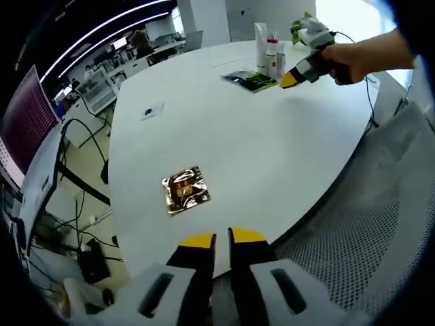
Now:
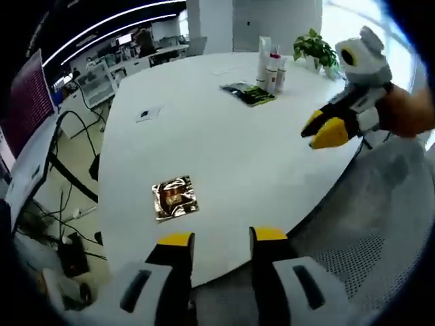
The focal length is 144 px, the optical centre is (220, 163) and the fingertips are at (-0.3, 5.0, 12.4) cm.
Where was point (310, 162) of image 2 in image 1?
[318, 144]
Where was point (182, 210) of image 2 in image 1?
[193, 201]
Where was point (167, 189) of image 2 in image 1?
[177, 181]
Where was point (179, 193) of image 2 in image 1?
[189, 185]
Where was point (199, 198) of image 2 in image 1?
[210, 187]
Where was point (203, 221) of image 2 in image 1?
[216, 210]
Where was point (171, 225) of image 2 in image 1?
[183, 217]
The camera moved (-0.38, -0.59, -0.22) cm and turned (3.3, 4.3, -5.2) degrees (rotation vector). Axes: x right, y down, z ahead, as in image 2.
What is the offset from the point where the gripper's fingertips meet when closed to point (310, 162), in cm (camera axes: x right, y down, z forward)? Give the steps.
Same point in image 1: (318, 144)
Lens distortion: too large to triangulate
Depth ≈ 24.2 cm
Right of the camera ≈ 17.7 cm
Down from the camera ≈ -0.1 cm
Offset = (right, down, depth) − fingertips = (17.7, -0.1, 24.2) − (-0.3, 5.0, 12.4) = (18.0, -5.1, 11.8) cm
Would closing now pinch that exact spot? no
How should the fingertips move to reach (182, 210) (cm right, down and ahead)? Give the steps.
Same point in image 1: (193, 201)
Lens distortion: small
With the camera's turn undone = (193, 201) rotated by (-3.3, -4.3, 5.2) degrees = (177, 208)
Parallax in x = 177 − 182 = -5 px, too small to triangulate
Depth ≈ 19.2 cm
Right of the camera ≈ -5.4 cm
Down from the camera ≈ 6.7 cm
Offset = (right, down, depth) − fingertips = (-5.4, 6.7, 19.2) − (-0.3, 5.0, 12.4) = (-5.1, 1.7, 6.8) cm
Would closing now pinch that exact spot? no
